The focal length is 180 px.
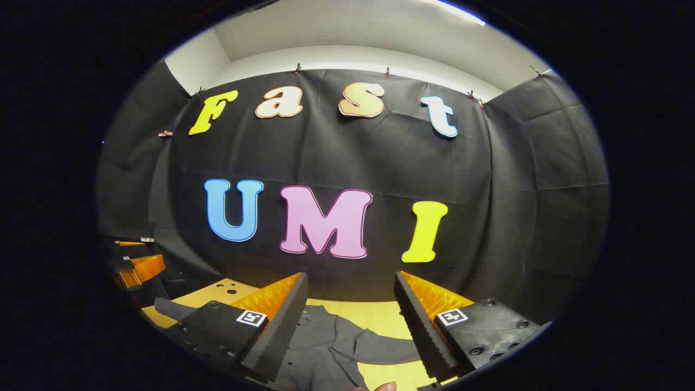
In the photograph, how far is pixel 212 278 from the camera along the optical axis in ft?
2.242

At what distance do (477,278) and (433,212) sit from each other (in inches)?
18.90

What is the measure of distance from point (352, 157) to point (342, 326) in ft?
2.596

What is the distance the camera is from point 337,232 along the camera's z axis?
0.699 meters

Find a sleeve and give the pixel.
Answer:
[388,347]

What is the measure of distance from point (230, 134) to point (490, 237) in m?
1.422

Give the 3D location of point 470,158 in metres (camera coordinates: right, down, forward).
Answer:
(0.633, -0.243, 0.721)

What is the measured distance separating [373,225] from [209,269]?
3.170 ft

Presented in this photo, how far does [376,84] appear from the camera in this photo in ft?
2.576

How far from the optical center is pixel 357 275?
0.725 m

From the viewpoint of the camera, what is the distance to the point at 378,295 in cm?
74.6

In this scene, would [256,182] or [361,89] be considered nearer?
[256,182]

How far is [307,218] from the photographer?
69.7cm

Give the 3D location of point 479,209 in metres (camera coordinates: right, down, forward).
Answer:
(0.658, 0.055, 0.698)

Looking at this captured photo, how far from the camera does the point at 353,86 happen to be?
785mm

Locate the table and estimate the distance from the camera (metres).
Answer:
(380, 317), 0.595 metres

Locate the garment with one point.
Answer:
[326, 347]

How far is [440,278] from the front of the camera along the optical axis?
2.363 feet
